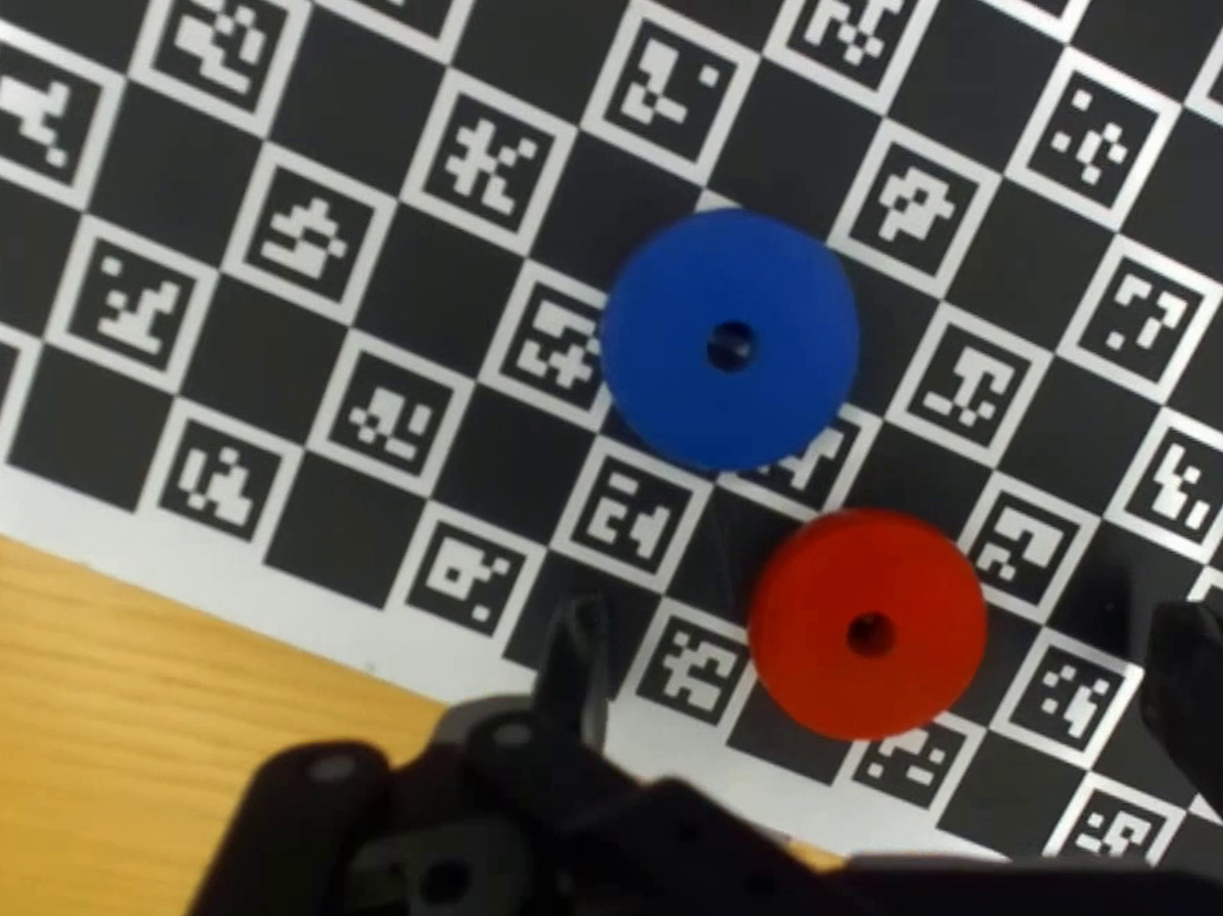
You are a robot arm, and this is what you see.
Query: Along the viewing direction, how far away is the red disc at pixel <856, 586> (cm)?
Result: 15.3 centimetres.
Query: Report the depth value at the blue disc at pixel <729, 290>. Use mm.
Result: The depth is 143 millimetres.
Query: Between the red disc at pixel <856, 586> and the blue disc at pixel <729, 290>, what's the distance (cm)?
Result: roughly 4.8 centimetres
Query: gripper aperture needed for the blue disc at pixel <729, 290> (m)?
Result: Best guess: 0.037 metres.
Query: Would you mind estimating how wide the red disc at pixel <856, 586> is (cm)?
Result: Somewhere near 3.6 centimetres.
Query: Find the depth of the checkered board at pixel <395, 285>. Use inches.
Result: 5.9 inches.
